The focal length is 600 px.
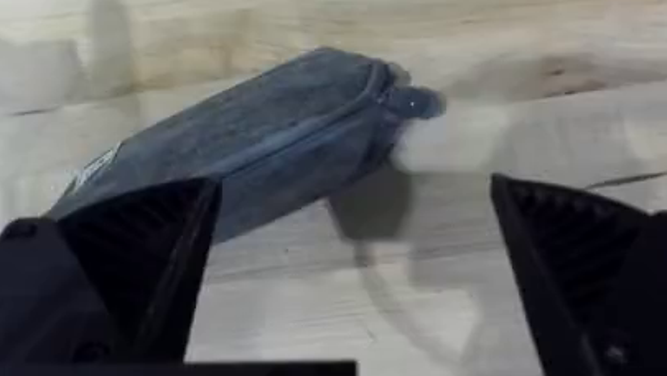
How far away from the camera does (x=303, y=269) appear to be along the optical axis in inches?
16.01

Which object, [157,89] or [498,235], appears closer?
[498,235]

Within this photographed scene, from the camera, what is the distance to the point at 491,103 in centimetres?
38.2

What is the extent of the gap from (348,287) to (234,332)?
8.3cm

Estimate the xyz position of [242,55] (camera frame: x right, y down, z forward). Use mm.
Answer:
(-62, -91, 408)

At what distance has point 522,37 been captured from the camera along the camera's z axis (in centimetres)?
37.7

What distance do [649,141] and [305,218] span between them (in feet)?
0.732

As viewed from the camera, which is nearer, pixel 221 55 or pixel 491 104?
pixel 491 104

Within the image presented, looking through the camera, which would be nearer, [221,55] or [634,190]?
[634,190]

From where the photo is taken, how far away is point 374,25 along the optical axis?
392mm

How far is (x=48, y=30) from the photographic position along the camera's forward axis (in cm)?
43.0

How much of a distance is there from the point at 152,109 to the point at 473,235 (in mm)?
234

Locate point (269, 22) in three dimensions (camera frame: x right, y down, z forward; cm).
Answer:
(-4.4, -11.3, 40.4)

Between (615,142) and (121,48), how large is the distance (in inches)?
13.25

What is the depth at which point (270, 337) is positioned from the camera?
412 millimetres

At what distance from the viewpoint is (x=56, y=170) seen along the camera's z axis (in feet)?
1.420

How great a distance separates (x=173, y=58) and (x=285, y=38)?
8.0cm

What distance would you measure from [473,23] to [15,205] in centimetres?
34.4

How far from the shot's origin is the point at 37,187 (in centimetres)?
43.6

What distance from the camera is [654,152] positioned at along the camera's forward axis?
1.206 feet

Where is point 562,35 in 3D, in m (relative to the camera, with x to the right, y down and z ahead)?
(0.145, -0.097, 0.373)
